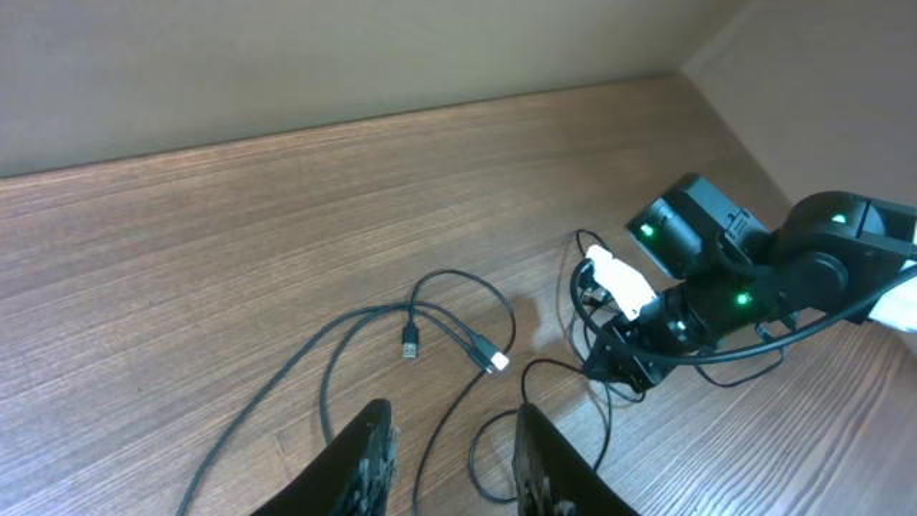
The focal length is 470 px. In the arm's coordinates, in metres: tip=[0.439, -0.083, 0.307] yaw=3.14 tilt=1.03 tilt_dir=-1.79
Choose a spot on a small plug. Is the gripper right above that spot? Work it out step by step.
Small plug: pixel (409, 334)
Where the gripper would land: (311, 500)
Offset right in the picture ≈ 0.067 m
Offset up in the picture ≈ 0.143 m
Picture right, in the arm's axes = (cos(yaw), sin(yaw)) = (cos(3.14), sin(3.14)) = (-1.000, 0.002)
Picture up, in the arm's axes = (-sin(yaw), cos(yaw)) = (-0.002, -1.000)
Move = offset right × picture right + offset up × picture up = 0.067 × (-1.000, 0.002) + 0.143 × (-0.002, -1.000) = (-0.067, -0.143) m
Target = tip + move = (0.439, -0.083) + (-0.067, -0.143) = (0.372, -0.226) m
Length of the move = √((-0.067)² + (-0.143)²) = 0.158 m
Lined up (within 0.02 m)? 0.158 ≥ 0.02, so no
